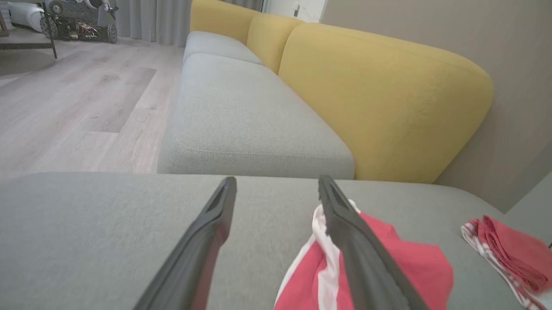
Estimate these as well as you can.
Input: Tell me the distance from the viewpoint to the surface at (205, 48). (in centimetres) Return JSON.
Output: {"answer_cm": 148.6}
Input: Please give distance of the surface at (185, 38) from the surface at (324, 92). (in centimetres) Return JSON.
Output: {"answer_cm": 303.4}
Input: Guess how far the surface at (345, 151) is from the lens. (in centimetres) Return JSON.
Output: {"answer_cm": 66.3}
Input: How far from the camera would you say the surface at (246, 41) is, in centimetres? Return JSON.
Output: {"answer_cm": 241.0}
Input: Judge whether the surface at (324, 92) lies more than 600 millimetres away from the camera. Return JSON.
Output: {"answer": true}
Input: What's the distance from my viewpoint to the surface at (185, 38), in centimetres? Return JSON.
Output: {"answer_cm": 303.6}
